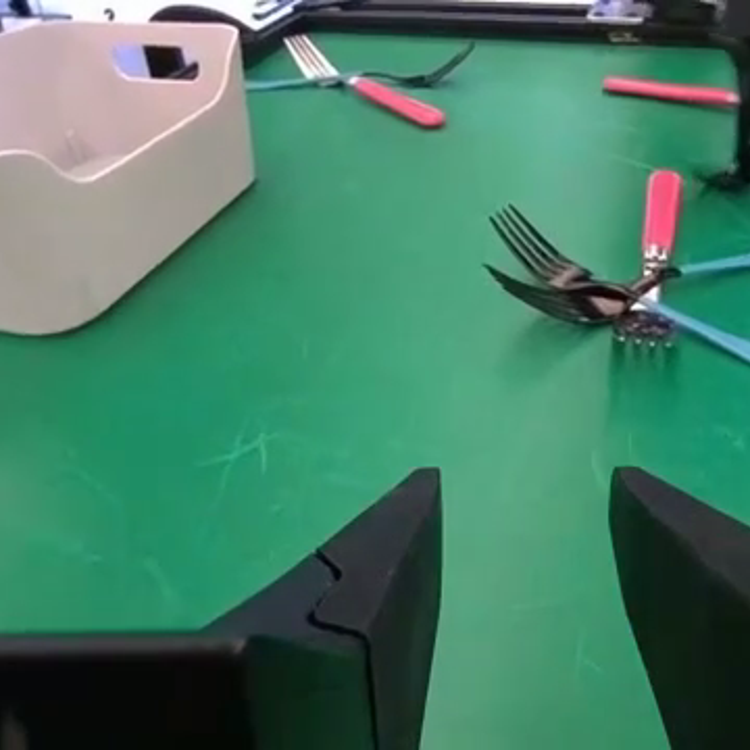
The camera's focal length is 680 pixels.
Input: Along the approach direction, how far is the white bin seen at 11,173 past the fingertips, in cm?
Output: 16.0cm forward.
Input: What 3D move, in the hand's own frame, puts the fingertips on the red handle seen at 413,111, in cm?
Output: It's 4.8cm to the left, 7.2cm up and 40.8cm forward.
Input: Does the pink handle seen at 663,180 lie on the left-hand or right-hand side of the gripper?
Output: It's right for the pink handle seen at 663,180.
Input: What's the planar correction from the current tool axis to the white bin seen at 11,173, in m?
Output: In the gripper frame, pointing the fingers straight at the white bin seen at 11,173 calls for a shift of 0.178m to the left and 0.043m up.
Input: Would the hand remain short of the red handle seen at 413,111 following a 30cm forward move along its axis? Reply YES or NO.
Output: YES
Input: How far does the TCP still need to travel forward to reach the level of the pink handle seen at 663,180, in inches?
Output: Approx. 11.5in.
